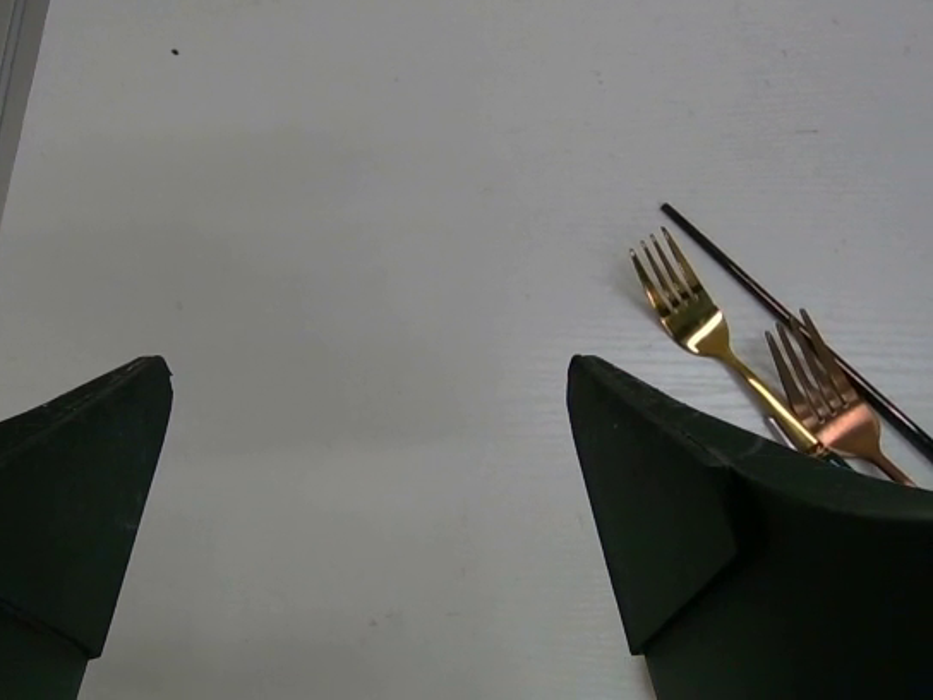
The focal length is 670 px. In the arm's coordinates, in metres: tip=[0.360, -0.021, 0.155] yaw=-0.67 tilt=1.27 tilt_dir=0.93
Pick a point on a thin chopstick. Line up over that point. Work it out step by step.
Thin chopstick: at (873, 395)
Going straight down, the gripper lands at: (414, 460)
Gap right in the image ≈ 0.188 m
Gap up in the image ≈ 0.020 m
Image right, in the arm's axes = (cos(yaw), sin(yaw)) = (cos(-0.67), sin(-0.67)) = (0.784, -0.621)
Image up, in the arm's axes = (-sin(yaw), cos(yaw)) = (0.621, 0.784)
Move = gap right × image right + gap up × image up = 0.188 × (0.784, -0.621) + 0.020 × (0.621, 0.784) = (0.160, -0.101) m
New position = tip + move = (0.360, -0.021) + (0.160, -0.101) = (0.520, -0.122) m
Length of the move = √(0.160² + (-0.101)²) = 0.189 m
Lined up before moving (within 0.02 m)? 0.189 ≥ 0.02, so no
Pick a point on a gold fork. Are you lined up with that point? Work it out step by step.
Gold fork: at (824, 398)
Going straight down, the gripper lands at: (414, 460)
Gap right in the image ≈ 0.166 m
Gap up in the image ≈ 0.019 m
Image right, in the arm's axes = (cos(yaw), sin(yaw)) = (cos(-0.67), sin(-0.67)) = (0.784, -0.621)
Image up, in the arm's axes = (-sin(yaw), cos(yaw)) = (0.621, 0.784)
Move = gap right × image right + gap up × image up = 0.166 × (0.784, -0.621) + 0.019 × (0.621, 0.784) = (0.142, -0.088) m
New position = tip + move = (0.360, -0.021) + (0.142, -0.088) = (0.502, -0.109) m
Length of the move = √(0.142² + (-0.088)²) = 0.167 m
Lined up (within 0.02 m)? 0.167 ≥ 0.02, so no
